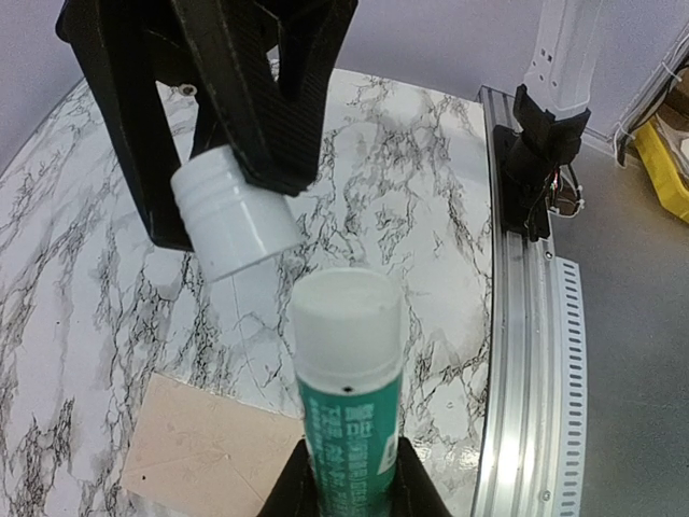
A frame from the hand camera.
What distance separates the spot at (135, 473) from the camera?
1) 23.9 cm
2) 55.4 cm
3) 36.4 cm
4) 15.7 cm
=> 1
Tell me the distance between the spot at (135, 473) and the spot at (252, 316).
1) 11.3 cm
2) 18.3 cm
3) 4.3 cm
4) 7.0 cm
=> 2
Next, the distance between the spot at (437, 340) and the spot at (57, 396).
1) 37.9 cm
2) 73.0 cm
=> 1
